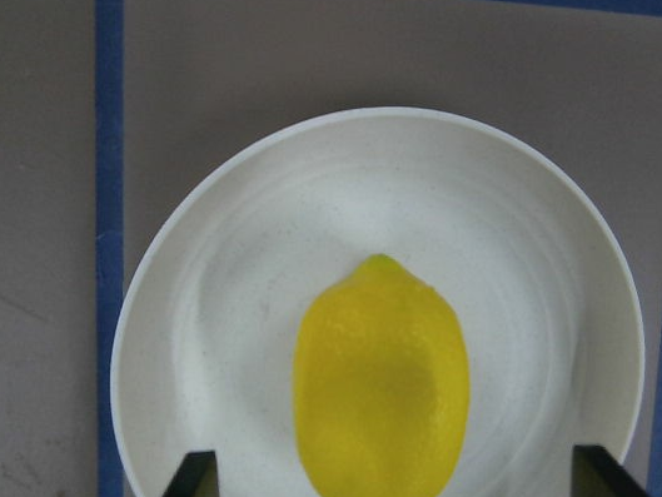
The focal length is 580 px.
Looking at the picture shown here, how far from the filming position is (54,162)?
220 millimetres

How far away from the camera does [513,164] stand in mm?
215

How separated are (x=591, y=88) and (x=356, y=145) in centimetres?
10.3

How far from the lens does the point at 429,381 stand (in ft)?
0.580

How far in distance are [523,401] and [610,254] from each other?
7.1 centimetres

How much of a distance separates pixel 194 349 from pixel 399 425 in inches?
3.55

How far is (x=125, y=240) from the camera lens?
22.5cm

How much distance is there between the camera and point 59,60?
0.216 meters

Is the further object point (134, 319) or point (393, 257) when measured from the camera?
point (393, 257)

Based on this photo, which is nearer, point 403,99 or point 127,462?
point 127,462

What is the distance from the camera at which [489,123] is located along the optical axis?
0.233 metres

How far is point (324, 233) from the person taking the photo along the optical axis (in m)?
0.228

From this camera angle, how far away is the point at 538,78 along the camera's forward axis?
233mm

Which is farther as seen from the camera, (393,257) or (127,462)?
(393,257)

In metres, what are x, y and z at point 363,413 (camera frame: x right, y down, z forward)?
(0.010, 0.051, 0.179)

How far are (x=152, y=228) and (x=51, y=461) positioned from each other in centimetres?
10.1

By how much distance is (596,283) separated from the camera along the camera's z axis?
0.742 ft

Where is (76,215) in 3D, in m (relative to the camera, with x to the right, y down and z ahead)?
(-0.096, -0.012, 0.223)

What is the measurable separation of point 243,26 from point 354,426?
0.491 feet

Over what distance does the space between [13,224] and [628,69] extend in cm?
25.0

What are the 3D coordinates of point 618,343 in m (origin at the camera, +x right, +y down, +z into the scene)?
(0.113, 0.037, 0.226)
